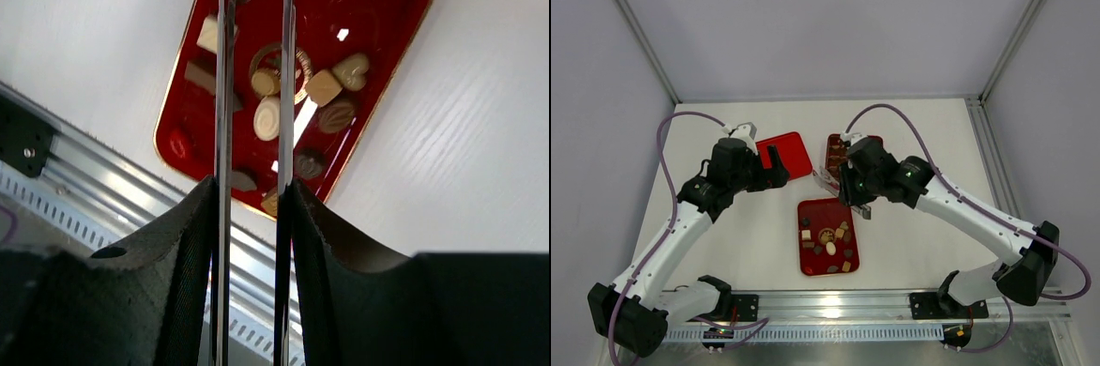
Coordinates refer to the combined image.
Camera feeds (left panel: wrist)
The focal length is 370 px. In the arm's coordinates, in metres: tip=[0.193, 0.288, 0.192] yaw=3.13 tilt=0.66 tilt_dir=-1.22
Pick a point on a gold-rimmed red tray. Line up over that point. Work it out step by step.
Gold-rimmed red tray: at (398, 18)
Where the gripper would land: (311, 111)
Offset right in the picture ≈ 0.064 m
Offset up in the picture ≈ 0.074 m
Picture right, in the arm's axes = (cos(yaw), sin(yaw)) = (cos(3.13), sin(3.13)) = (-1.000, 0.012)
Picture up, in the arm's axes = (-sin(yaw), cos(yaw)) = (-0.012, -1.000)
Move = offset right × picture right + offset up × picture up = 0.064 × (-1.000, 0.012) + 0.074 × (-0.012, -1.000) = (-0.065, -0.073) m
Goal = tip + move = (0.193, 0.288) + (-0.065, -0.073) = (0.128, 0.215) m
Distance to move = √((-0.065)² + (-0.073)²) = 0.098 m
Lined up before moving (within 0.02 m)? 0.098 ≥ 0.02, so no
